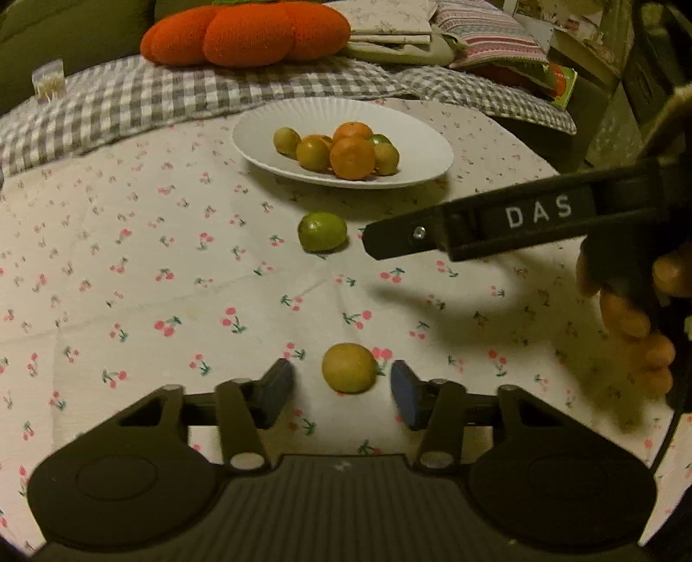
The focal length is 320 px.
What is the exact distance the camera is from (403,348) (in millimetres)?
181

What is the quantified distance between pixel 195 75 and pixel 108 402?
0.437m

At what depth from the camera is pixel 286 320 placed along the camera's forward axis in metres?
0.186

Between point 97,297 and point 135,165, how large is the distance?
7.48 inches

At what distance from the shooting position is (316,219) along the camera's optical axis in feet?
0.703

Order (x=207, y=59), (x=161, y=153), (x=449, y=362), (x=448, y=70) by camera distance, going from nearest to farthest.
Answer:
(x=449, y=362) → (x=161, y=153) → (x=207, y=59) → (x=448, y=70)

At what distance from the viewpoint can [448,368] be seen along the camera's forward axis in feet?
0.575

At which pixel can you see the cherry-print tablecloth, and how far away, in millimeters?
(173, 277), 197 millimeters

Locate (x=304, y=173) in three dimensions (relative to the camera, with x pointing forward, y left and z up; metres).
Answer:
(0.262, 0.032, 0.101)

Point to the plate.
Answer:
(427, 147)

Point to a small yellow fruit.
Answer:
(350, 368)

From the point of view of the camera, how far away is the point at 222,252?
0.707 feet

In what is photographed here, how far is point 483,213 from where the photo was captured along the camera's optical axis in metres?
0.102

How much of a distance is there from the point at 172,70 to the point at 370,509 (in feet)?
1.798

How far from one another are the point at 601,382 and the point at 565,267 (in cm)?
12.2

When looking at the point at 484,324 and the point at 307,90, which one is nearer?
the point at 484,324

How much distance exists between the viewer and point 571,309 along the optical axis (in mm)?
218

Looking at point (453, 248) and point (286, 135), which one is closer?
point (453, 248)

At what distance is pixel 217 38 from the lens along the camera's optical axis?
1.010 ft

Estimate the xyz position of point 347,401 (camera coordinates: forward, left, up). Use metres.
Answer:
(0.157, -0.003, -0.056)
